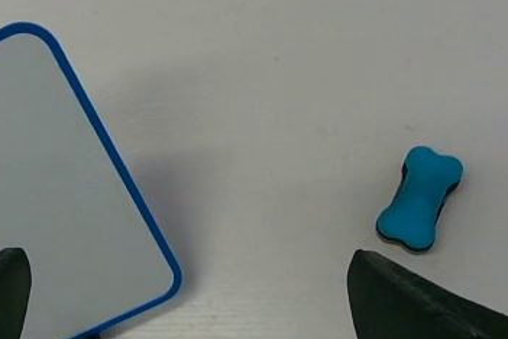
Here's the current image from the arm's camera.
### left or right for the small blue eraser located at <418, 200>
Right

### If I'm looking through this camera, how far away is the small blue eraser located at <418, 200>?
About 39.0 cm

